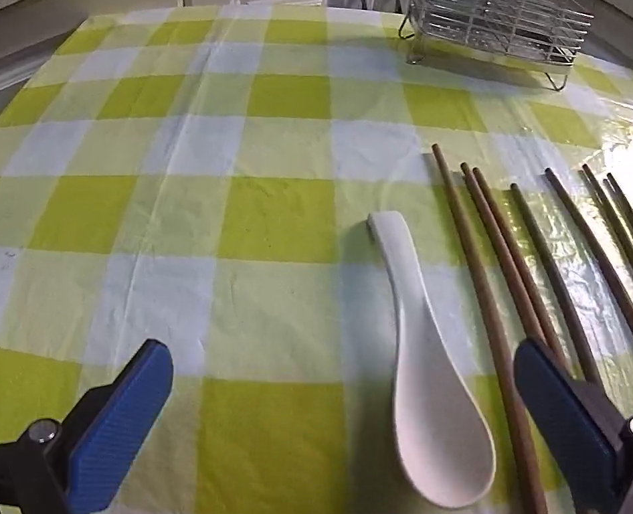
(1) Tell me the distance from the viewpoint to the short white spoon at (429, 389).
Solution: 15.1 cm
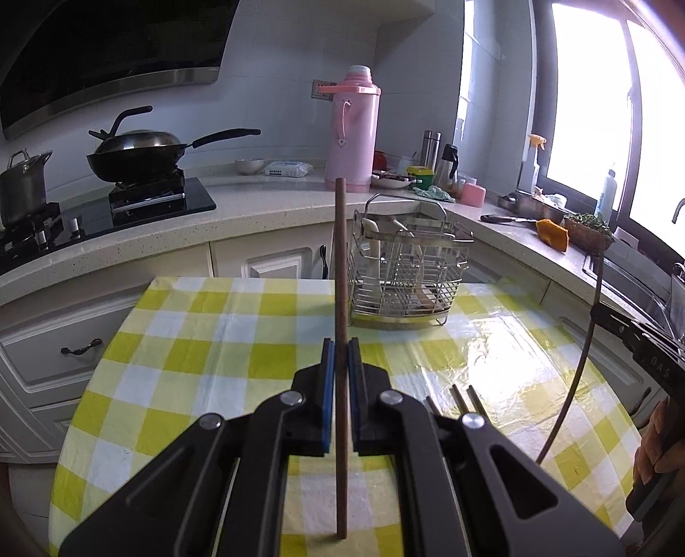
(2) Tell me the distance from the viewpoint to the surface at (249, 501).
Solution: 4.0 cm
